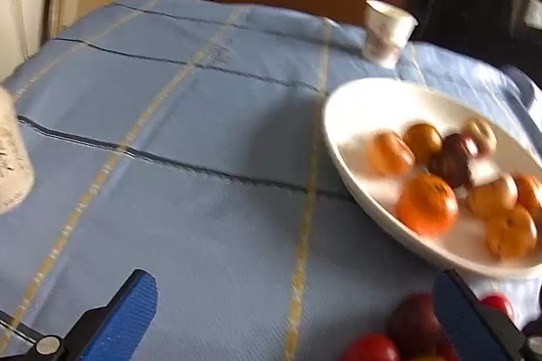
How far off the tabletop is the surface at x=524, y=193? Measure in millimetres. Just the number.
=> 40
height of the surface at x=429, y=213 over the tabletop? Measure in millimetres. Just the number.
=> 36
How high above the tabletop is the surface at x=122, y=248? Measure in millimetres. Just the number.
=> 0
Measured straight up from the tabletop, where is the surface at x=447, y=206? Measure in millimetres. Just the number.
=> 42
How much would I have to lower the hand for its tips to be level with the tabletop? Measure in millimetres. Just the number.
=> 70
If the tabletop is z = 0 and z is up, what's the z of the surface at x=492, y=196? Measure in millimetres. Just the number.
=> 37
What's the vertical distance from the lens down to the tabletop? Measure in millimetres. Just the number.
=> 184
